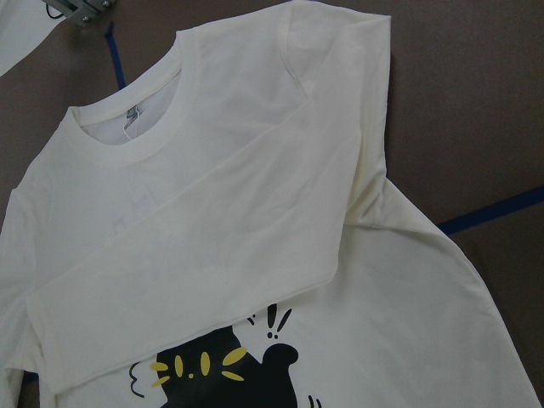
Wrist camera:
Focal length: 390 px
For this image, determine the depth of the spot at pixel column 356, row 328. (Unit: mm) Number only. 305
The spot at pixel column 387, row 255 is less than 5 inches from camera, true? no
